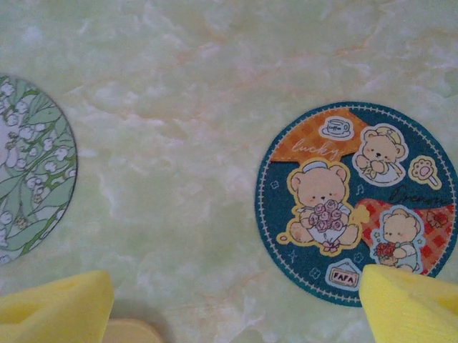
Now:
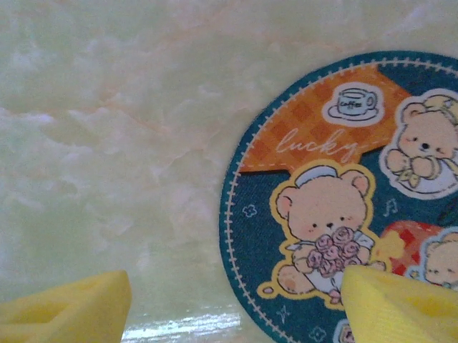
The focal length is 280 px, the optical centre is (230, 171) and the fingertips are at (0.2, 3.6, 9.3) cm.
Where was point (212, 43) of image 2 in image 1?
[258, 90]
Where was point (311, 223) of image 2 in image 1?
[312, 195]
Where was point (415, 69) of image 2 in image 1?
[370, 112]
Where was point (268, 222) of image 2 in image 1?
[285, 192]
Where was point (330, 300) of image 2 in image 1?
[323, 248]
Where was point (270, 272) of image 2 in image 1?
[285, 226]
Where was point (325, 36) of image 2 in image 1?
[320, 91]
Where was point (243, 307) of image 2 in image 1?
[267, 249]
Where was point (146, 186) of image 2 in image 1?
[212, 166]
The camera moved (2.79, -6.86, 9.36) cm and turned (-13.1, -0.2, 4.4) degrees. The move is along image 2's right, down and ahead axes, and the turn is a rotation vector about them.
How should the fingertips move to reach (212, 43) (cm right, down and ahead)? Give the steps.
Same point in image 1: (258, 90)
Lens distortion: small
Without the rotation = (258, 90) rotated by (13.1, 0.2, -4.4) degrees = (252, 12)
Parallax in x = 252 - 212 = 40 px
Pixels from centre = 252 - 230 = 22 px
Depth = (focal length * move right - pixels from centre * move ahead) / parallax = (280 * 2.79 - 22 * 9.36) / 40 = (781.2 - 205.92) / 40 = 575.28 / 40 = 14.4 cm
Right of the camera = (x - centre x) * depth / focal length = (212 - 230) * 14.4 / 280 = -0.9 cm
Down from the camera = (y - centre y) * depth / focal length = (43 - 171) * 14.4 / 280 = -6.6 cm
Offset = (right, down, depth) - fingertips = (-0.9, -6.6, 14.4) - (0.2, 3.6, 9.3) = (-1.1, -10.2, 5.1) cm
Between the fingers? no
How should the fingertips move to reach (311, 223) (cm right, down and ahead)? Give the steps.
Same point in image 1: (312, 195)
Lens distortion: small
Without the rotation = (312, 195) rotated by (13.1, 0.2, -4.4) degrees = (313, 124)
Parallax in y = 124 - 223 = -99 px
Pixels from centre = 124 - 171 = -47 px
Depth = (focal length * move down - pixels from centre * move ahead) / parallax = (280 * (-6.86) - (-47) * 9.36) / (-99) = (-1920.8 - (-439.92)) / (-99) = -1480.88 / (-99) = 15.0 cm
Right of the camera = (x - centre x) * depth / focal length = (311 - 230) * 15.0 / 280 = 4.3 cm
Down from the camera = (y - centre y) * depth / focal length = (223 - 171) * 15.0 / 280 = 2.8 cm
Offset = (right, down, depth) - fingertips = (4.3, 2.8, 15.0) - (0.2, 3.6, 9.3) = (4.1, -0.8, 5.7) cm
Between the fingers? no
